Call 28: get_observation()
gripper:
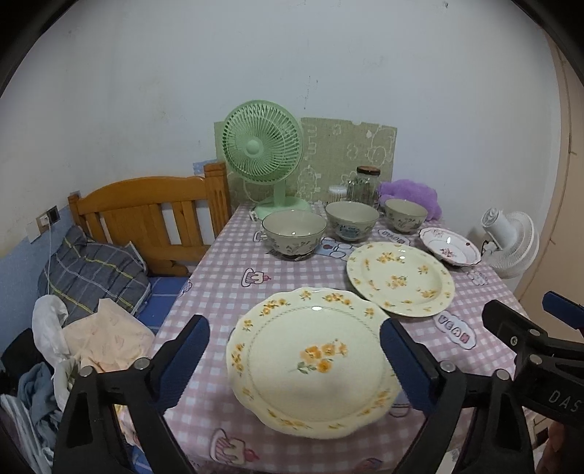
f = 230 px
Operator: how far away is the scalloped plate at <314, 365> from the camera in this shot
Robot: 0.249 m
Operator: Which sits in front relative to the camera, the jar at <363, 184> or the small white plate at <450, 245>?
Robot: The small white plate
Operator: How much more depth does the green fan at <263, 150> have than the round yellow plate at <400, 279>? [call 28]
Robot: 0.074 m
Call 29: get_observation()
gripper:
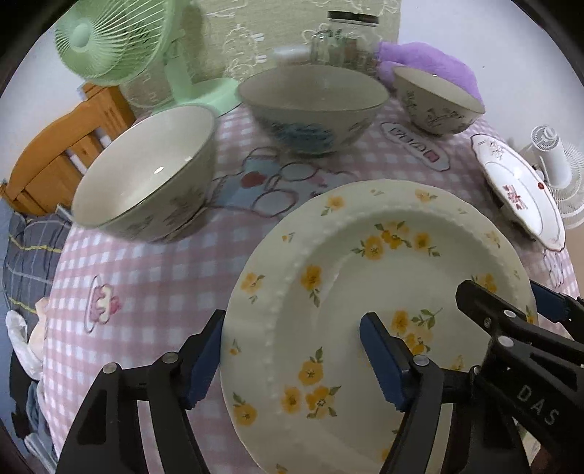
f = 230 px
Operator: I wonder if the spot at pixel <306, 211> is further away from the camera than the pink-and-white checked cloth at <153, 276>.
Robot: Nope
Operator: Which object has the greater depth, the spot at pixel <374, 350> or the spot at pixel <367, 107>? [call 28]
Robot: The spot at pixel <367, 107>
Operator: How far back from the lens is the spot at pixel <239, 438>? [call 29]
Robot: 0.074 m
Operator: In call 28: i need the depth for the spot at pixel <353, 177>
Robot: 0.692 m
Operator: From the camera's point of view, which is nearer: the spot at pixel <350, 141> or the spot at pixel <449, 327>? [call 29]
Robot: The spot at pixel <449, 327>
